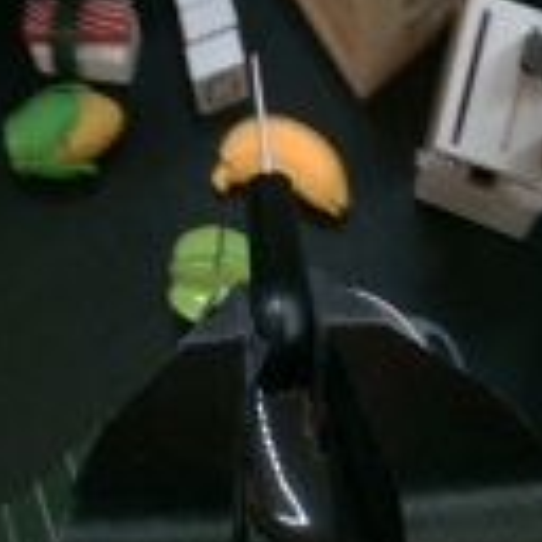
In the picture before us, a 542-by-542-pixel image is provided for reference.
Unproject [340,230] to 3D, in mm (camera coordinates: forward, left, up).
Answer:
(464, -48, 21)

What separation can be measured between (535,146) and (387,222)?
12.7 centimetres

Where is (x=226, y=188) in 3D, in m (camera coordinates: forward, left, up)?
(0.469, 0.032, 0.044)

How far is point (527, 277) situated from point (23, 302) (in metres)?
0.35

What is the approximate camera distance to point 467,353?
0.44 metres

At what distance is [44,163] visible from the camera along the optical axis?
463mm

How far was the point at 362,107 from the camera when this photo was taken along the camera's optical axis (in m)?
0.49

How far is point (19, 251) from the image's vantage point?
0.47 metres

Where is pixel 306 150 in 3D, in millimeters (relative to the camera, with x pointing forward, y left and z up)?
(449, -24, 61)

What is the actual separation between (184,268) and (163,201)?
0.210 feet

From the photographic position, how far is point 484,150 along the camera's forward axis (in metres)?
0.36

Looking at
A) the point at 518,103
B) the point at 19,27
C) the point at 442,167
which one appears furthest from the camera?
the point at 19,27

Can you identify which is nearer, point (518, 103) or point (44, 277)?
point (518, 103)

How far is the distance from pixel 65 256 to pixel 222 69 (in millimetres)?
149

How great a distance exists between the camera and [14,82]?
51.0cm

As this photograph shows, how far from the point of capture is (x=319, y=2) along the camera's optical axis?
19.01 inches

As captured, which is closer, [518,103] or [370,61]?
[518,103]

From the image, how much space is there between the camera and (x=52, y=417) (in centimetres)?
44.2

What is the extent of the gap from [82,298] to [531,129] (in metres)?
0.30

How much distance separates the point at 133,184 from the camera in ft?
1.58

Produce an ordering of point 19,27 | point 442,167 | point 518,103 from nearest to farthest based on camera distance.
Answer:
point 518,103 → point 442,167 → point 19,27

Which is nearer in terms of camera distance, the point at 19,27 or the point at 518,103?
the point at 518,103

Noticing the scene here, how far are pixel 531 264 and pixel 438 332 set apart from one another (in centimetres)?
9.7
